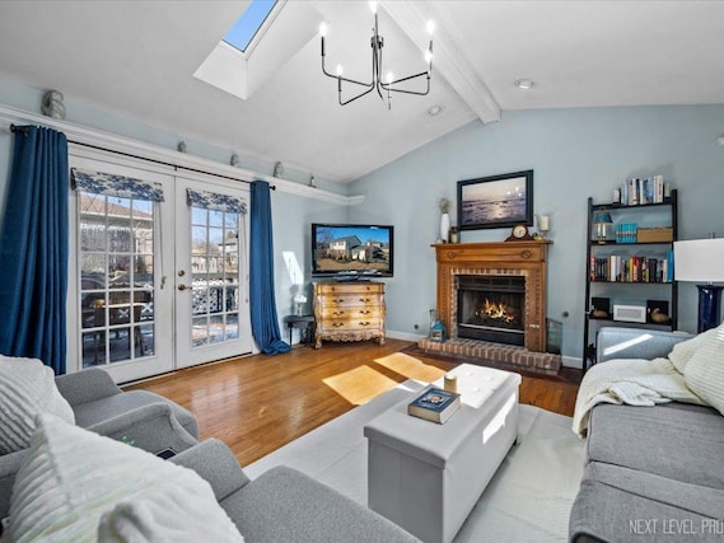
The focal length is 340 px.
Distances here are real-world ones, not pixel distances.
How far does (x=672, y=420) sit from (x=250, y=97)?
3.77m

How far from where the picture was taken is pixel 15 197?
8.38 ft

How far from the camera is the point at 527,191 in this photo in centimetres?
397

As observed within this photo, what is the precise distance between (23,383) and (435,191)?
443cm

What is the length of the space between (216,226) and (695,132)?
4884 millimetres

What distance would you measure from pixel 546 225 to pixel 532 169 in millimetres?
702

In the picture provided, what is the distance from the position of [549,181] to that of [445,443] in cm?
356

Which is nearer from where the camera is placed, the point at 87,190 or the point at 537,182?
the point at 87,190

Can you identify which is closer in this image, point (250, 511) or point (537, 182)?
point (250, 511)

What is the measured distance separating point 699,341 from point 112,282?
4.30m

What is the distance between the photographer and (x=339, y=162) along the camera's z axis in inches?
189

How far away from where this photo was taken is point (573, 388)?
10.00 feet

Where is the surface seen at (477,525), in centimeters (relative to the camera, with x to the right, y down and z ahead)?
(51, 111, 147)

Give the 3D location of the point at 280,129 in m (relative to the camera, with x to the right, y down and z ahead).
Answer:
(-0.89, -1.57, 3.79)

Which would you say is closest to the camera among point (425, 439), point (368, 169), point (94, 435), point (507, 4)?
point (94, 435)

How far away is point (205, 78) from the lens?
9.66 feet

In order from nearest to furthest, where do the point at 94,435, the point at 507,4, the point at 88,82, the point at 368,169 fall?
the point at 94,435 < the point at 507,4 < the point at 88,82 < the point at 368,169

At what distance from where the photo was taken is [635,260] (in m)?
3.21

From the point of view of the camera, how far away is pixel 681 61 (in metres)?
2.48

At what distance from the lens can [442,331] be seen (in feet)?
14.3

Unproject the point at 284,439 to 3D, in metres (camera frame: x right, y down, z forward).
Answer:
(-0.50, 1.09, 2.22)

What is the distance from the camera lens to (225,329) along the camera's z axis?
400 centimetres

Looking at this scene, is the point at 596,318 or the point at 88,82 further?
the point at 596,318
